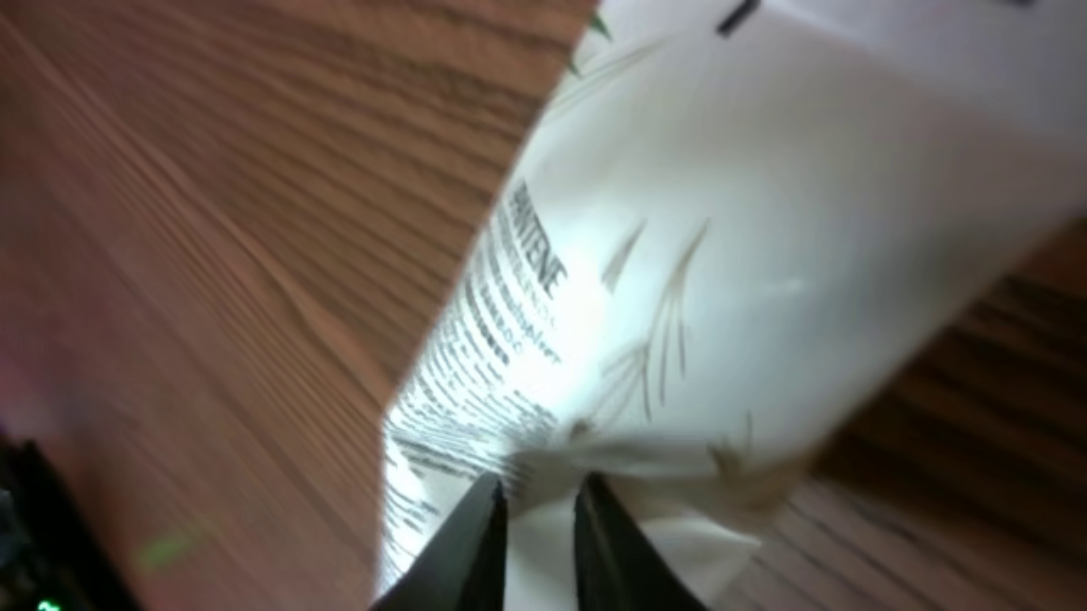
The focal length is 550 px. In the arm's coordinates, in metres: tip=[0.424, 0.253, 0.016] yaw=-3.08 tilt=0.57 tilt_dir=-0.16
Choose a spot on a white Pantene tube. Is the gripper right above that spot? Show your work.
White Pantene tube: pixel (794, 172)
Going straight down, the gripper lands at: (601, 440)
Error right in the picture ≈ 0.032 m
Error up in the picture ≈ 0.057 m
Picture right, in the arm's axes = (cos(yaw), sin(yaw)) = (cos(-3.08), sin(-3.08)) = (-0.998, -0.062)
Picture up, in the arm's axes = (-sin(yaw), cos(yaw)) = (0.062, -0.998)
Move = error right · picture right + error up · picture up = 0.032 · (-0.998, -0.062) + 0.057 · (0.062, -0.998) = (-0.028, -0.059) m
Target = tip + move = (0.424, 0.253) + (-0.028, -0.059) = (0.396, 0.194) m
Length of the move = √((-0.028)² + (-0.059)²) = 0.065 m
Lined up (within 0.02 m)? 0.065 ≥ 0.02, so no
